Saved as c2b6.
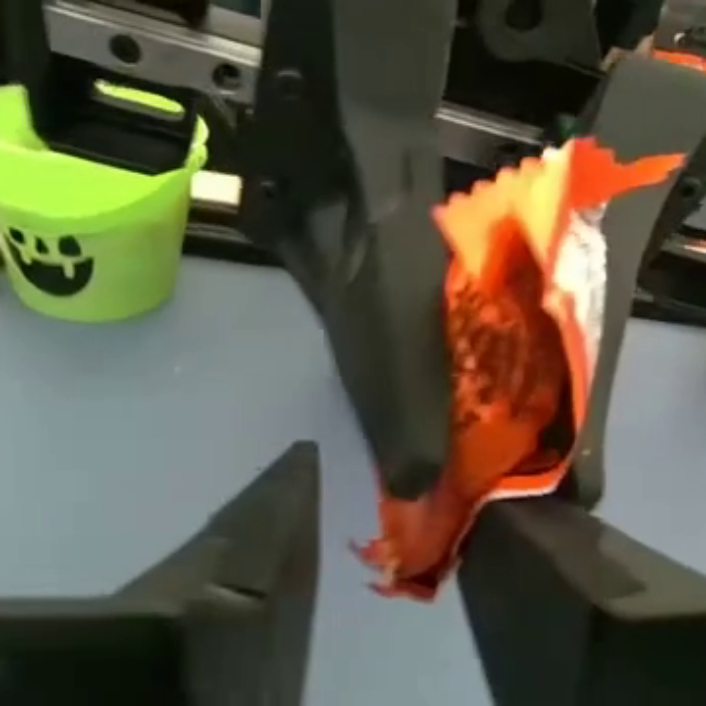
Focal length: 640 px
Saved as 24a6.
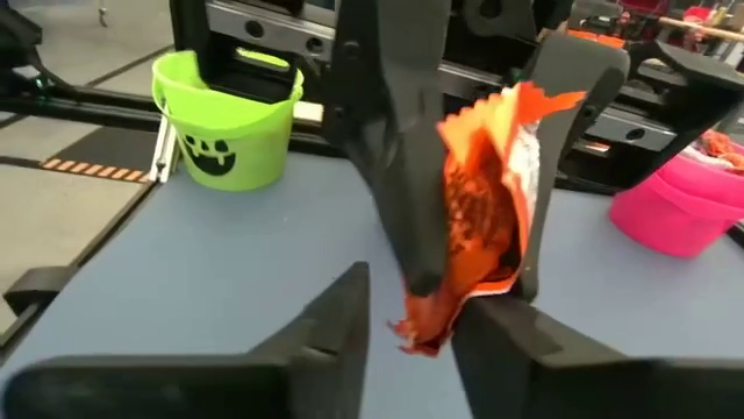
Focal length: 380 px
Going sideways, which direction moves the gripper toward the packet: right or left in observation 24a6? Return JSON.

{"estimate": "right"}

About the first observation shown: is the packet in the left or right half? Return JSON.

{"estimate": "right"}

